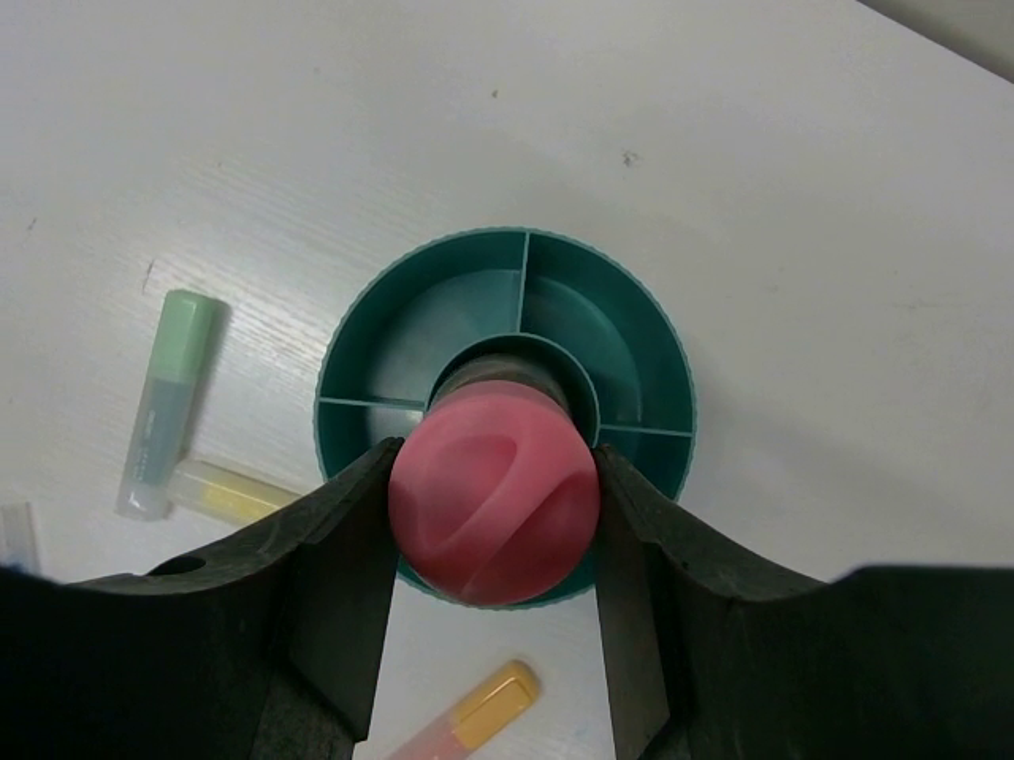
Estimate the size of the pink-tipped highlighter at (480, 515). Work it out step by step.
Real size ≈ 4.4 cm
Edge pixels: (427, 582), (565, 412)
Apparent size = √((565 − 427)² + (582 − 412)²) = 219 px
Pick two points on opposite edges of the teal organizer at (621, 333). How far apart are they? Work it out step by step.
Real size ≈ 14.0 cm
Edge pixels: (330, 347), (689, 367)
Apparent size = √((689 − 330)² + (367 − 347)²) = 360 px
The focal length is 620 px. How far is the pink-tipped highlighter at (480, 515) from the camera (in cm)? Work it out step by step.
Depth = focal length × real size / apparent size = 620 × 4.4 / 219 = 12.5 cm
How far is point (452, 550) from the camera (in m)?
0.123
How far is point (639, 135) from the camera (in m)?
0.344
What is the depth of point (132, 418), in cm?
32.1
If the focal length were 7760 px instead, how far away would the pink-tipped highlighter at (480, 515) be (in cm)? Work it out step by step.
Depth = focal length × real size / apparent size = 7760 × 4.4 / 219 = 155.9 cm
